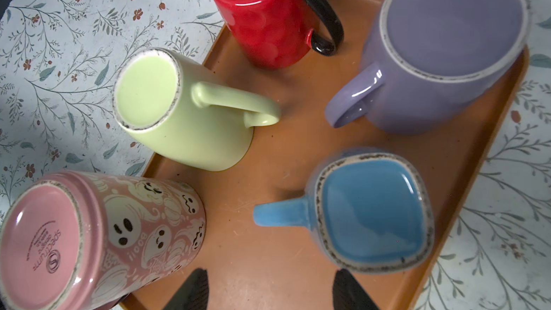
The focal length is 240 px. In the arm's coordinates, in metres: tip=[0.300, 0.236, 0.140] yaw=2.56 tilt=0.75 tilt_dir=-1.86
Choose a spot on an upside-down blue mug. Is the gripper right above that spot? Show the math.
Upside-down blue mug: pixel (370, 210)
Where the gripper would land: (305, 241)
Gap right in the picture ≈ 0.043 m
Gap up in the picture ≈ 0.026 m
Picture right, in the arm's axes = (cos(yaw), sin(yaw)) = (cos(2.56), sin(2.56)) = (-0.836, 0.549)
Picture up, in the arm's axes = (-sin(yaw), cos(yaw)) = (-0.549, -0.836)
Move = gap right × picture right + gap up × picture up = 0.043 × (-0.836, 0.549) + 0.026 × (-0.549, -0.836) = (-0.050, 0.002) m
Target = tip + move = (0.300, 0.236) + (-0.050, 0.002) = (0.250, 0.238) m
Distance to move = √((-0.050)² + 0.002²) = 0.050 m
Lined up (within 0.02 m)? 0.050 ≥ 0.02, so no
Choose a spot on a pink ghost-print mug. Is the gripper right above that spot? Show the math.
Pink ghost-print mug: pixel (92, 244)
Where the gripper would land: (305, 241)
Gap right in the picture ≈ -0.106 m
Gap up in the picture ≈ 0.009 m
Picture right, in the arm's axes = (cos(yaw), sin(yaw)) = (cos(2.56), sin(2.56)) = (-0.836, 0.549)
Picture up, in the arm's axes = (-sin(yaw), cos(yaw)) = (-0.549, -0.836)
Move = gap right × picture right + gap up × picture up = -0.106 × (-0.836, 0.549) + 0.009 × (-0.549, -0.836) = (0.084, -0.066) m
Target = tip + move = (0.300, 0.236) + (0.084, -0.066) = (0.384, 0.170) m
Distance to move = √(0.084² + (-0.066)²) = 0.107 m
Lined up (within 0.02 m)? 0.107 ≥ 0.02, so no
